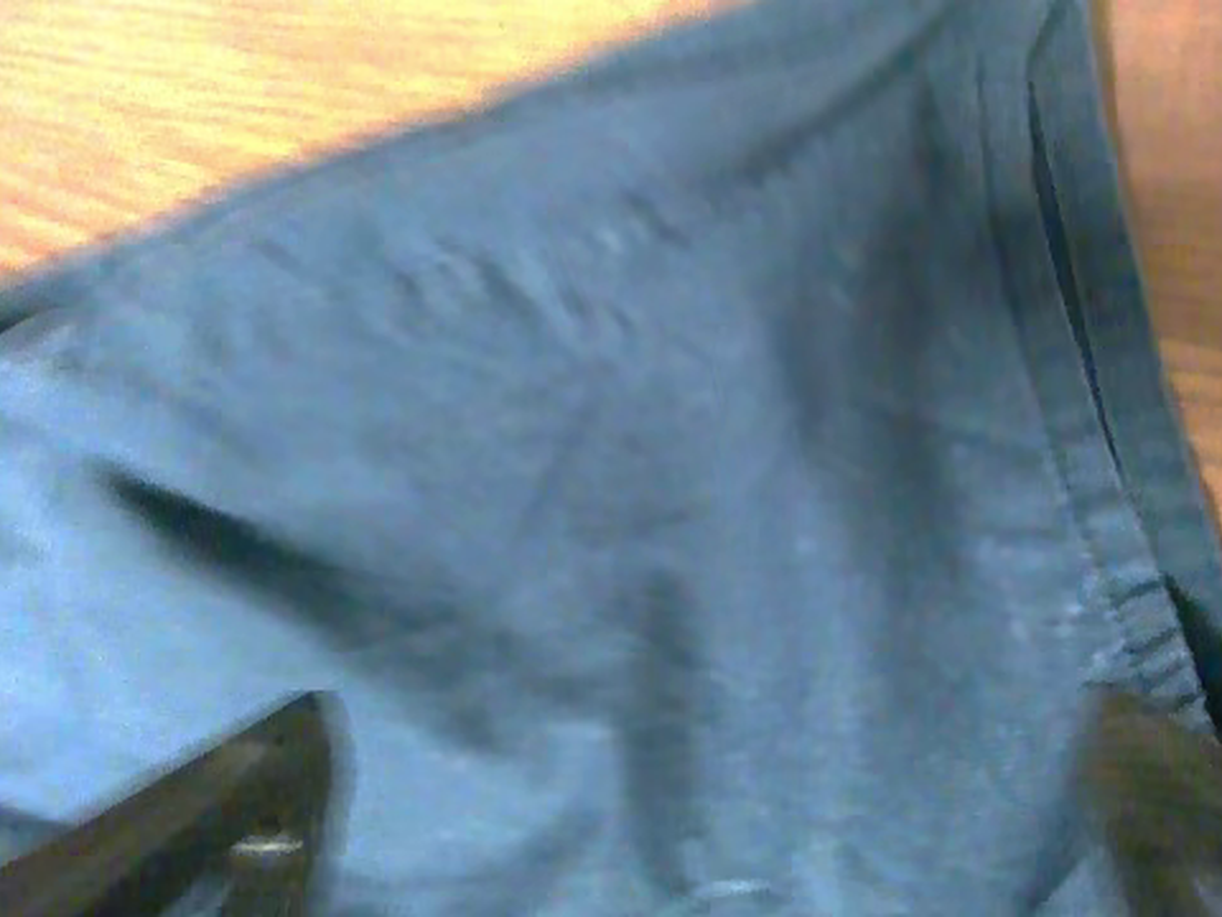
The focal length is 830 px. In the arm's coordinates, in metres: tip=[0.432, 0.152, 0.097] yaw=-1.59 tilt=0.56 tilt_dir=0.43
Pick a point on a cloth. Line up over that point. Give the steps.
Cloth: pixel (658, 510)
Where the gripper would land: (824, 633)
Gap right in the picture: about -0.042 m
Gap up in the picture: about 0.029 m
Picture right, in the arm's axes = (cos(yaw), sin(yaw)) = (cos(-1.59), sin(-1.59)) = (-0.019, -1.000)
Picture up, in the arm's axes = (-sin(yaw), cos(yaw)) = (1.000, -0.019)
Move = gap right * picture right + gap up * picture up = -0.042 * (-0.019, -1.000) + 0.029 * (1.000, -0.019) = (0.030, 0.041) m
Goal = tip + move = (0.432, 0.152) + (0.030, 0.041) = (0.462, 0.193) m
Distance to move = sqrt(0.030^2 + 0.041^2) = 0.051 m
Lined up before the move (within 0.02 m)? 0.051 >= 0.02, so no
